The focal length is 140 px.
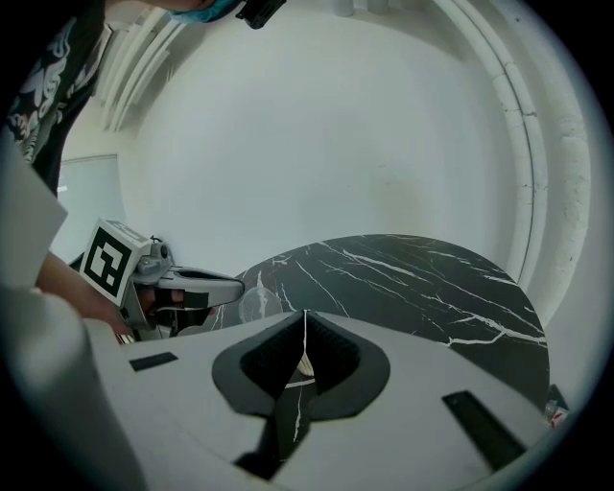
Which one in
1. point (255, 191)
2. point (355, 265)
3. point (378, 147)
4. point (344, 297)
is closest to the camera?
point (344, 297)

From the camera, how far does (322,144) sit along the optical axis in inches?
21.34

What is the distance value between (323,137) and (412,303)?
25.68 inches

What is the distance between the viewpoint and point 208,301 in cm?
15.1

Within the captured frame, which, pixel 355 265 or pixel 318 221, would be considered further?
pixel 318 221

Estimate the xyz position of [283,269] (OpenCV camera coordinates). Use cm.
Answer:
(-8.0, 8.7, 48.3)

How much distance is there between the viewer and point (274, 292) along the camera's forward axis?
0.36 m

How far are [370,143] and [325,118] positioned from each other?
218 millimetres

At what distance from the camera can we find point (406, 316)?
0.19 m

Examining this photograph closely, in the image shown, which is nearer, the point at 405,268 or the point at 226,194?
the point at 405,268

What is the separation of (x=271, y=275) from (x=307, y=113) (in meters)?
0.69

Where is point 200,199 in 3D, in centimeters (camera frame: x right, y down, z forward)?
(-72.0, -30.0, 82.2)

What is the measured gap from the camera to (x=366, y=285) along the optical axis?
302 mm

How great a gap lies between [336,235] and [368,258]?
267 mm

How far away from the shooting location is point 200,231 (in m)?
0.90

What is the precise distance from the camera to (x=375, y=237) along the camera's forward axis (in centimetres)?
55.4

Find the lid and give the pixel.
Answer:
(254, 287)

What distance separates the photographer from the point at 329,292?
31.2 centimetres
